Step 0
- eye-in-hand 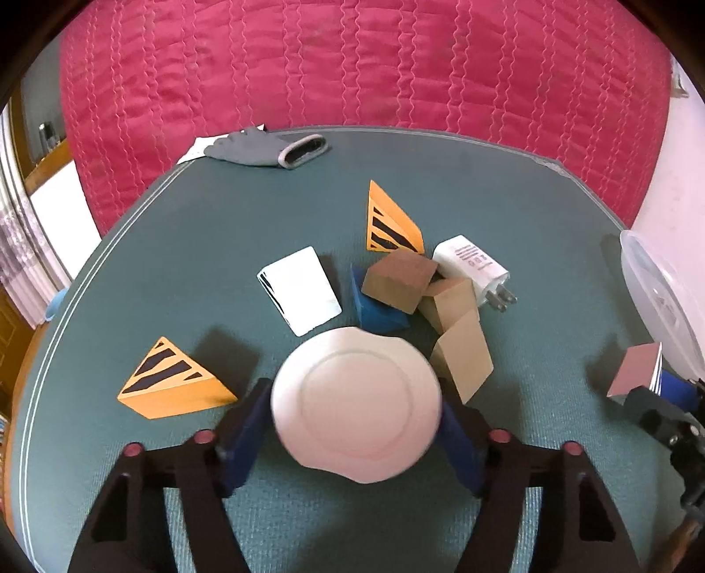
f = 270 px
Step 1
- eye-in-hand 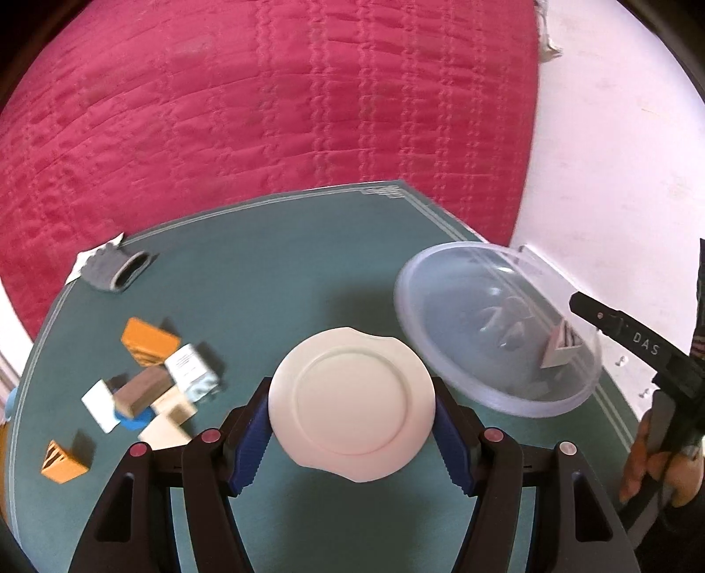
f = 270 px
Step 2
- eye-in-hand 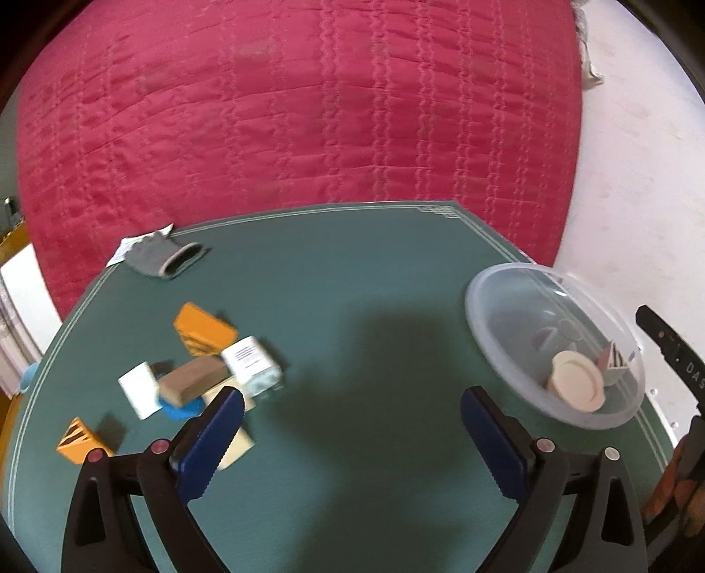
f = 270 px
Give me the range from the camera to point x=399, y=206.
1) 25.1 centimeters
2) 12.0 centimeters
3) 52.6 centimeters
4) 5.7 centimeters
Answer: 3
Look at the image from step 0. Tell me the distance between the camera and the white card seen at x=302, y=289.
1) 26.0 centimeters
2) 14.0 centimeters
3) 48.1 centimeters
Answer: 2
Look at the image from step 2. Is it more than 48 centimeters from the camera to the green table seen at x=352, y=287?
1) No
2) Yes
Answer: 1
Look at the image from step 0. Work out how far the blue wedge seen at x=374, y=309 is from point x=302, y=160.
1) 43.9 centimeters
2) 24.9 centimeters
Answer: 2
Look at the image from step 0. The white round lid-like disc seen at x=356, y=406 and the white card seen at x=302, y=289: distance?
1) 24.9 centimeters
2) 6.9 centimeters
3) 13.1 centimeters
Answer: 2
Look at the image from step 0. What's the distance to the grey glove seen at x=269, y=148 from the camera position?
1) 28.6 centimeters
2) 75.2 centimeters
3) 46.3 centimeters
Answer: 1
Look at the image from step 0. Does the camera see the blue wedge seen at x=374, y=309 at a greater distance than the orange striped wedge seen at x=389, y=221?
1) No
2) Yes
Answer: 1
